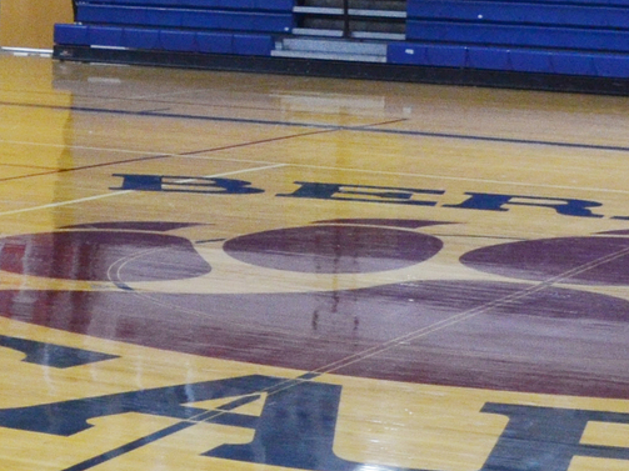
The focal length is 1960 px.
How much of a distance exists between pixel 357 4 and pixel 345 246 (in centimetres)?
1130

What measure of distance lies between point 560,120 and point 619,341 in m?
8.51

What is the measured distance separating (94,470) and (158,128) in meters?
8.28

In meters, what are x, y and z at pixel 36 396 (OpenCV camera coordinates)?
(-0.68, 0.40, 4.85)

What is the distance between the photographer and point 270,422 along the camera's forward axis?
465 cm

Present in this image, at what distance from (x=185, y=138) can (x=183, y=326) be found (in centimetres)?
597

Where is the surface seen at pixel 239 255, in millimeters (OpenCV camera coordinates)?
(-277, 73, 7258)

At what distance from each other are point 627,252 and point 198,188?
2.41 m

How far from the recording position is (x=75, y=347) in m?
5.48

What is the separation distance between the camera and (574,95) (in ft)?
56.2

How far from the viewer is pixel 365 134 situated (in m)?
12.4

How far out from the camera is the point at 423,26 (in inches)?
711

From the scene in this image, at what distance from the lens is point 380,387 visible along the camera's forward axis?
200 inches

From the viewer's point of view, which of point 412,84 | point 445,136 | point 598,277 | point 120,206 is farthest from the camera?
point 412,84

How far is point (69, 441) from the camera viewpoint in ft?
14.5

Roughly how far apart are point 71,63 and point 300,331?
1346 cm

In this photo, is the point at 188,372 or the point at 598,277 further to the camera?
the point at 598,277

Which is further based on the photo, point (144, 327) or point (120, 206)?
point (120, 206)

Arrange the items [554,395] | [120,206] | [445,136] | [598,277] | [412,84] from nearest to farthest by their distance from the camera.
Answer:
[554,395], [598,277], [120,206], [445,136], [412,84]

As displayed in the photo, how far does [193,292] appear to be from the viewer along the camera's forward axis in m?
6.43

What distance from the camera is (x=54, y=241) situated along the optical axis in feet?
24.2

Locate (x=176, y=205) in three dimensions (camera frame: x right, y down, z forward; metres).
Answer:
(-0.60, -0.13, 8.60)

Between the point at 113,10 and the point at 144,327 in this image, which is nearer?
the point at 144,327
